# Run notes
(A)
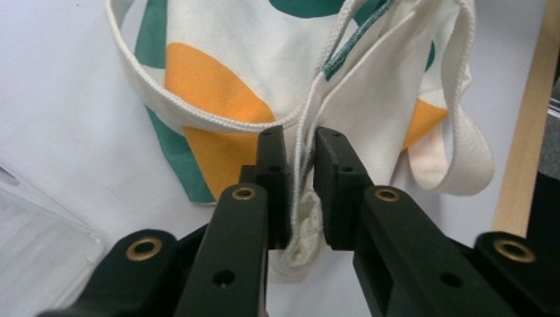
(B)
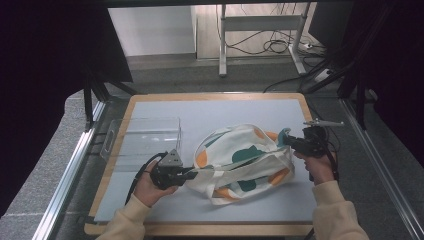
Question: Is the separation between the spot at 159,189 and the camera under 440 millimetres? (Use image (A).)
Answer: Yes.

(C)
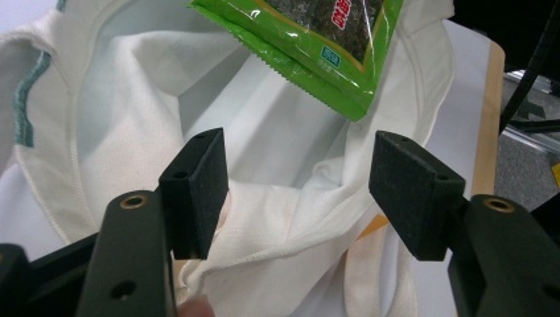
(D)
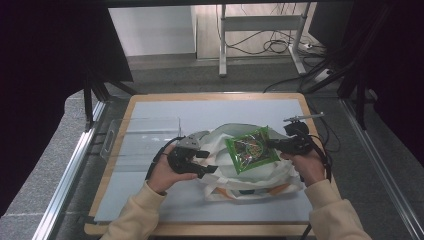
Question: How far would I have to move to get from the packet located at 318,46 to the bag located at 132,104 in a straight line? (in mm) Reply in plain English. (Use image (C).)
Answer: Best guess: 103 millimetres.

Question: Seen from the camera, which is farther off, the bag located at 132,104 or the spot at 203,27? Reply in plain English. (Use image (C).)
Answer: I'd go with the spot at 203,27.

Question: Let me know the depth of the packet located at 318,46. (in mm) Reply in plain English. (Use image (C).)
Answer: Its depth is about 154 millimetres.

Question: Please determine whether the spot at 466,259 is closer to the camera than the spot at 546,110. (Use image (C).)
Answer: Yes.

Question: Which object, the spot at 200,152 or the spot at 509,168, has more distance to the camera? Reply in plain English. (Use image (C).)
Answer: The spot at 509,168, it's more distant.

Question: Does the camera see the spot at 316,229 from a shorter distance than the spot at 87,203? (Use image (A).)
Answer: Yes.

